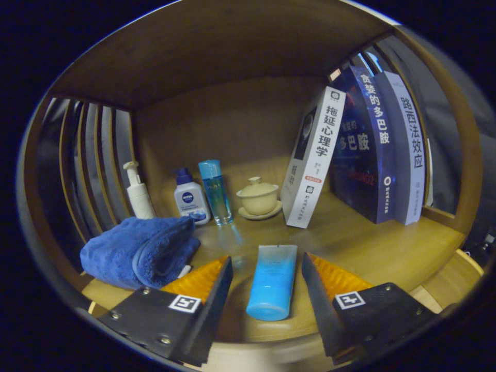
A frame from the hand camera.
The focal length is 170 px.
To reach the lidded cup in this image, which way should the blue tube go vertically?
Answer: up
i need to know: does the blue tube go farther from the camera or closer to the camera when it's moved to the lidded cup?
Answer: farther
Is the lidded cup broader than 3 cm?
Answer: yes
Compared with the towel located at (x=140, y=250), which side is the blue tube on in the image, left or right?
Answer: right
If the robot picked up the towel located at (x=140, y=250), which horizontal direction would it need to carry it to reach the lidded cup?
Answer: right
